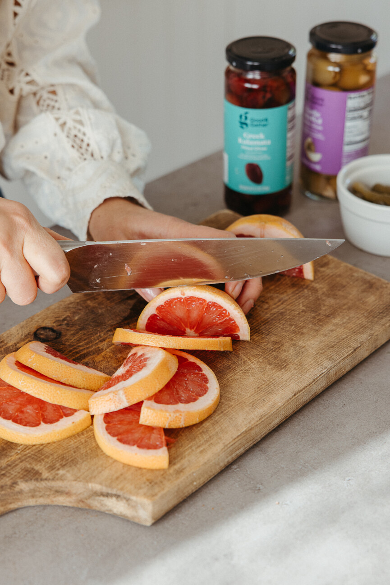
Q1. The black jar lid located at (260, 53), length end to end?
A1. Estimated 58mm.

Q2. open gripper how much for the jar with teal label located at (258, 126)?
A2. It measures about 60mm.

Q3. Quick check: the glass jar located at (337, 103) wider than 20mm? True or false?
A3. True

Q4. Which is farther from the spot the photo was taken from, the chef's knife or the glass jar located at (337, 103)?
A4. My answer is the glass jar.

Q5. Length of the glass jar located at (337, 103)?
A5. I'd say 159mm.

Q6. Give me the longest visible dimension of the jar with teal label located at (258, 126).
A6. 151mm, roughly.

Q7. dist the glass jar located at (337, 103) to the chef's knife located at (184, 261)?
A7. Approximately 224mm.

